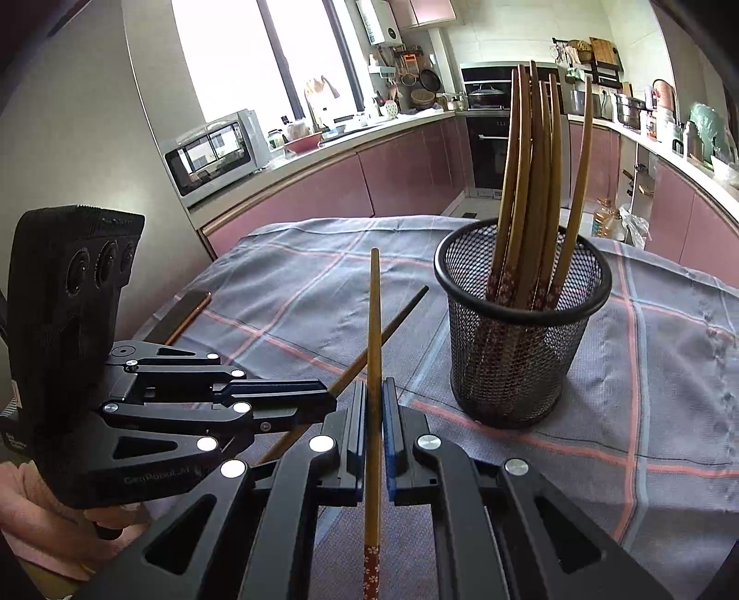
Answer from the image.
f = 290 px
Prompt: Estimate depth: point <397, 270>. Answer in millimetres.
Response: 302 mm.

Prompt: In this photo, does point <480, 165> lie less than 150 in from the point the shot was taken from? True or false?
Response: True.

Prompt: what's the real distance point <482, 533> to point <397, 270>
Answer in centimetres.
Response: 27.6 cm.

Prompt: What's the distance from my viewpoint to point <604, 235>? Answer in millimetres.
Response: 1170 mm.

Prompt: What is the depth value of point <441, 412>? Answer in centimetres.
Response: 17.4 cm.

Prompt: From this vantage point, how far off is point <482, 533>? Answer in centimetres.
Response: 4.5 cm.

